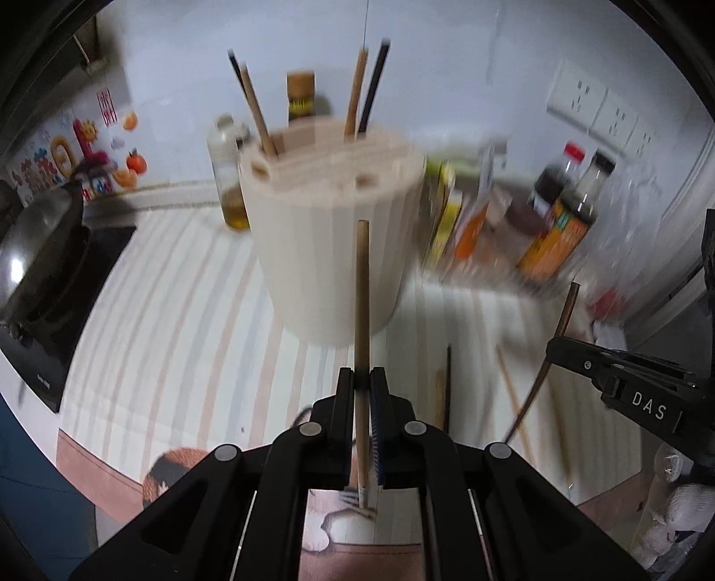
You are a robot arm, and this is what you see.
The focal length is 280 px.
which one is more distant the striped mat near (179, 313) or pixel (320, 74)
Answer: striped mat near (179, 313)
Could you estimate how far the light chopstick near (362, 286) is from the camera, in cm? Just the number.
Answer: 13.2
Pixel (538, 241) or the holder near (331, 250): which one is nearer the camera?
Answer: holder near (331, 250)
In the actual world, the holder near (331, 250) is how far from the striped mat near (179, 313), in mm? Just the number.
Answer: 271
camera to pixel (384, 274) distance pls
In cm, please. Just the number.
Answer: 23.1
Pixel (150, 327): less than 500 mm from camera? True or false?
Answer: True
